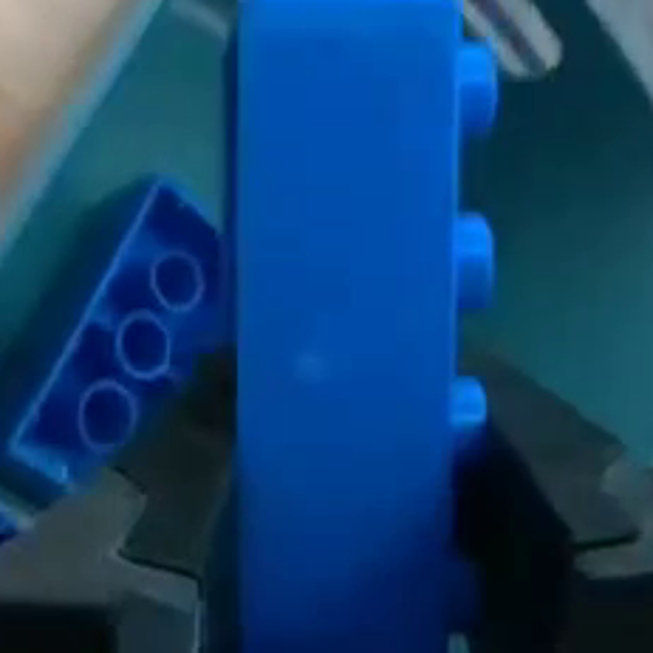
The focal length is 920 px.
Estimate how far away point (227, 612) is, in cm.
8.0
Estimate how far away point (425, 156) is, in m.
0.078
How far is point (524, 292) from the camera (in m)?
0.238
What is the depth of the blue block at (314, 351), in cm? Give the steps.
Real size ≈ 1.9 cm
Edges: (236, 350), (454, 353)
Size in the image = √((454 - 236)² + (353 - 350)²) = 218 px
Distance = focal length · real size / size in the image = 920 · 1.9 / 218 = 8.0 cm
